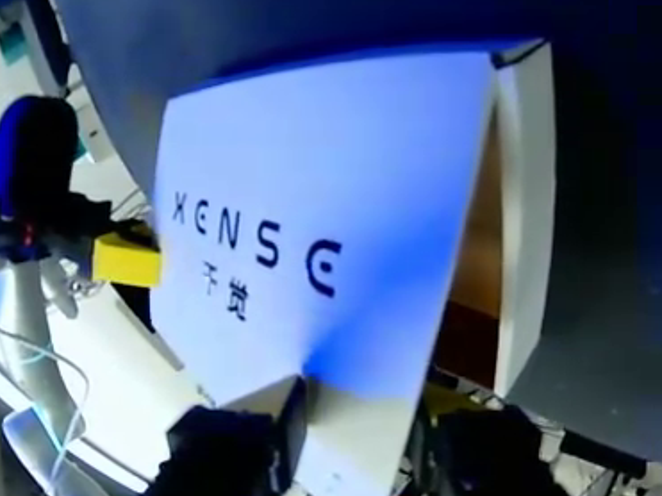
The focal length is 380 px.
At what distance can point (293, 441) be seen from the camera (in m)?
0.09

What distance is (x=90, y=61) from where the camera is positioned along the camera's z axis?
1.416 feet

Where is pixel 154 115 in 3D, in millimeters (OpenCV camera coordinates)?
(-189, -138, 346)

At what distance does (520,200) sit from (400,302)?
0.126ft

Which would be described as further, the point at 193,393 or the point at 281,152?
the point at 193,393

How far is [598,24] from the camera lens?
6.9cm

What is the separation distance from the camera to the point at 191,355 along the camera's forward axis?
0.18 metres

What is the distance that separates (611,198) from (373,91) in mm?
88

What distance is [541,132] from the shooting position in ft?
0.27

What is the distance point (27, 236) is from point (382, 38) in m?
0.23

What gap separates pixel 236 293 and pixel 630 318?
161 millimetres

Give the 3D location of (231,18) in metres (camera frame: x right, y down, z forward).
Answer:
(-0.057, -0.125, 0.173)

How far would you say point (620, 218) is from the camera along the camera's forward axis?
100 mm

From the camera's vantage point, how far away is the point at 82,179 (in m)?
2.42

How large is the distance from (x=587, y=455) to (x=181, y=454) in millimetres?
991

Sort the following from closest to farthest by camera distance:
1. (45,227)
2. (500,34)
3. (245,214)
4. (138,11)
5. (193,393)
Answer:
(500,34) < (245,214) < (45,227) < (138,11) < (193,393)

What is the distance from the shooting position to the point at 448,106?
72mm

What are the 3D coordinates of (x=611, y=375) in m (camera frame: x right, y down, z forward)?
(0.139, 0.066, 0.141)

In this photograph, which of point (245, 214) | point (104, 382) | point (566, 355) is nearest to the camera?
point (245, 214)

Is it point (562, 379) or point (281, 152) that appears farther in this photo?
point (562, 379)

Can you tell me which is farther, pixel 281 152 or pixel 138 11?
pixel 138 11

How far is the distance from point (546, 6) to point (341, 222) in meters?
0.09

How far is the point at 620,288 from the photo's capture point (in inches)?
4.49
